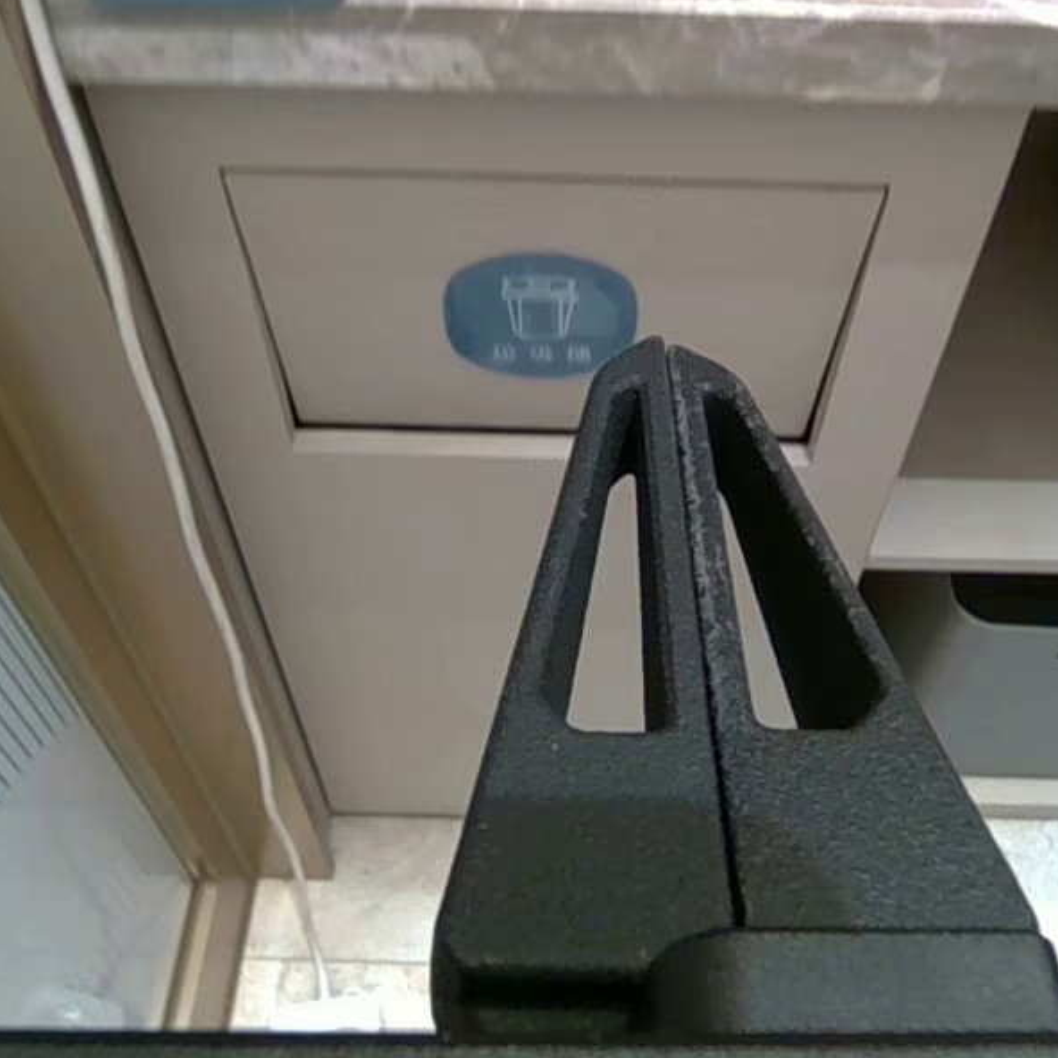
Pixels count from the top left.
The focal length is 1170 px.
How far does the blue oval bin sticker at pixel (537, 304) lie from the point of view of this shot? About 23.5 in.
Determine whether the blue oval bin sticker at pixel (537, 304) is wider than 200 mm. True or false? False.
